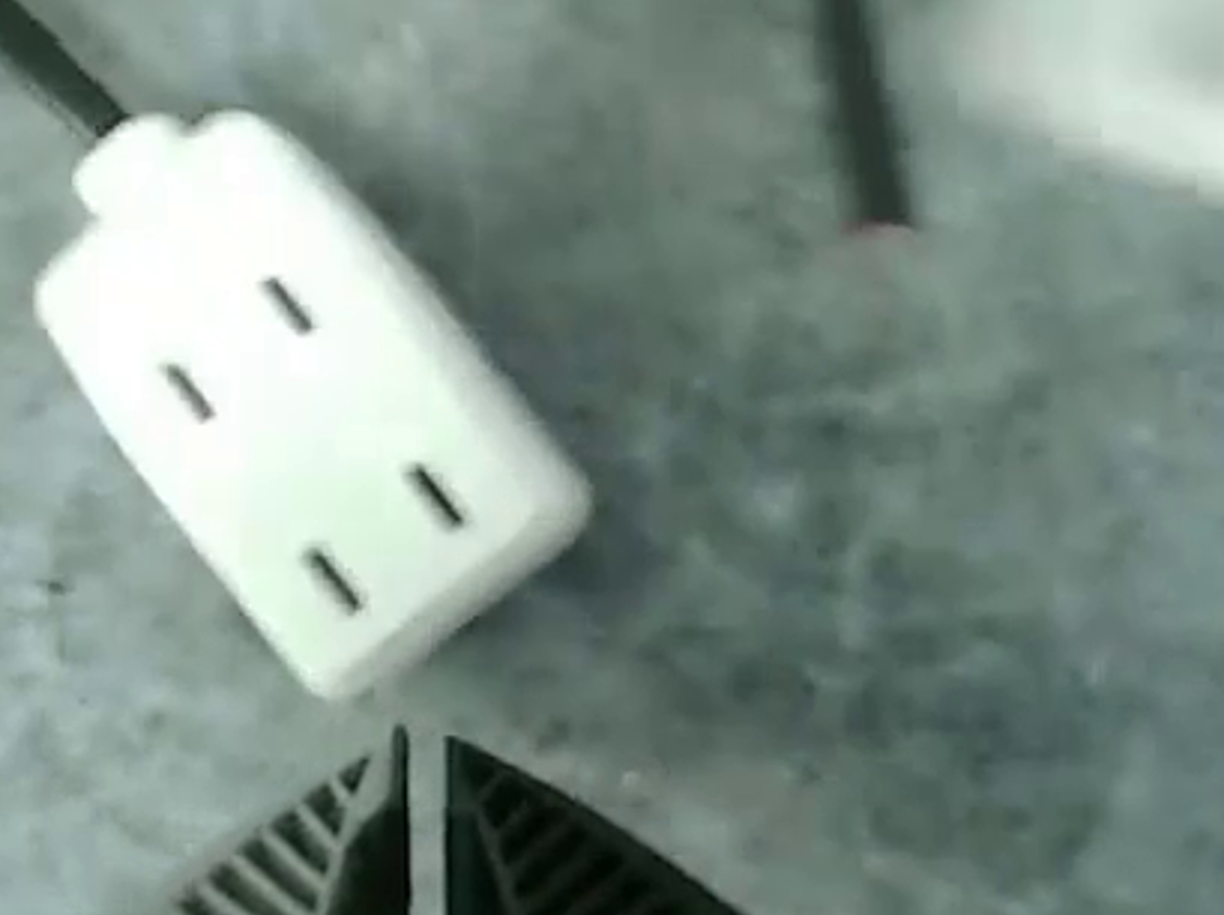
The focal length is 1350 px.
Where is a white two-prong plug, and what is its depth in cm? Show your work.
Position in the image: (279, 372)
Edges: (101, 141), (471, 618)
Apparent span = sqrt((471 - 101)**2 + (618 - 141)**2) = 604 px
True span ~ 5.6 cm
Distance from the camera = focal length * true span / apparent span = 1350 * 5.6 / 604 = 12.5 cm
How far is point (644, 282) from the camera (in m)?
0.134
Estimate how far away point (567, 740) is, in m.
0.140
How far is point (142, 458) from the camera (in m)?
0.124
